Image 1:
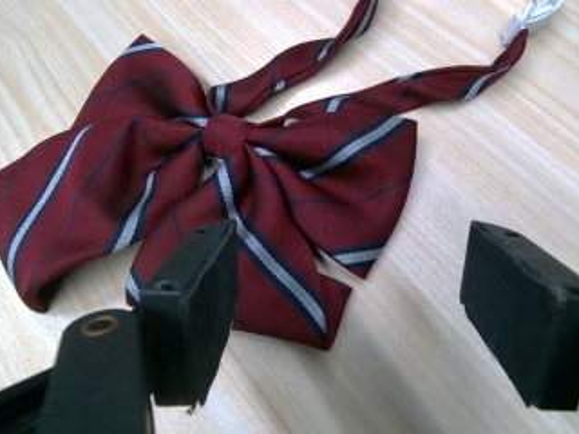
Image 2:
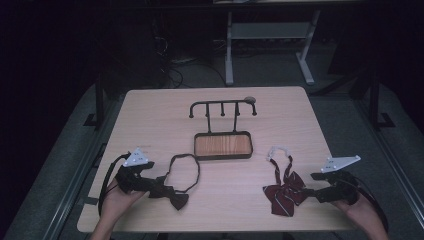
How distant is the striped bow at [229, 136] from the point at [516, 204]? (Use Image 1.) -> About 4.1 inches.
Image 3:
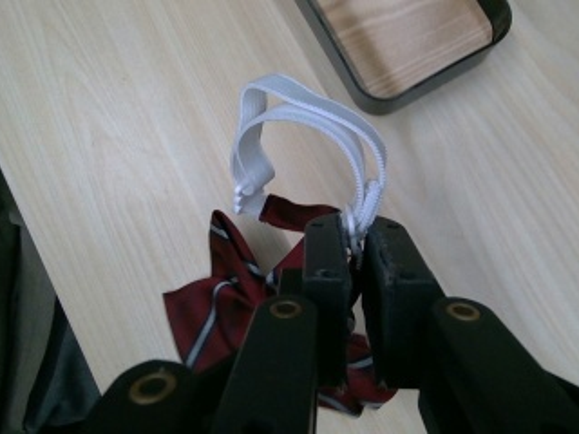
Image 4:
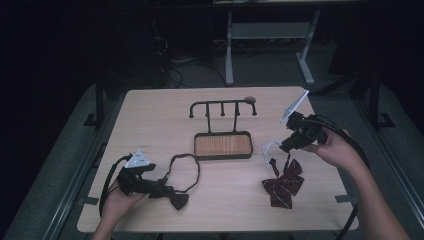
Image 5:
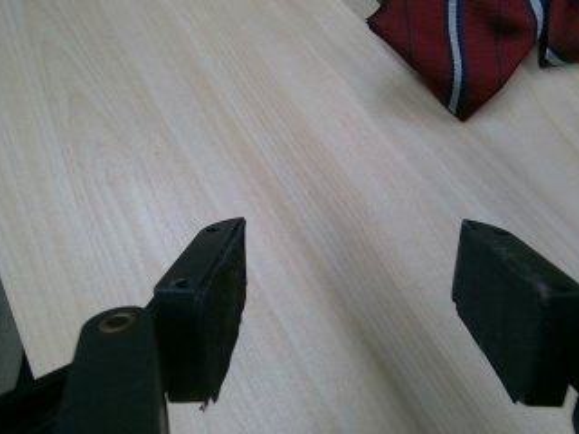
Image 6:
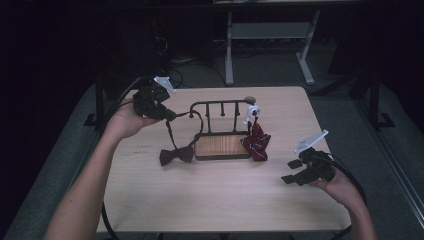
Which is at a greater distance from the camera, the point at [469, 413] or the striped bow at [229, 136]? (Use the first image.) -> The striped bow at [229, 136].
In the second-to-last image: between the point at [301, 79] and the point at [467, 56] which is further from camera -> The point at [301, 79].
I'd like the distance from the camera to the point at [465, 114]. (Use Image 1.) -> About 5.8 inches.
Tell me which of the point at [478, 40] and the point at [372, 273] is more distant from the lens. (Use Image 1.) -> The point at [478, 40].
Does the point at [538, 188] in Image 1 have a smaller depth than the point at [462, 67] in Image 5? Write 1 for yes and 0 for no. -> 1
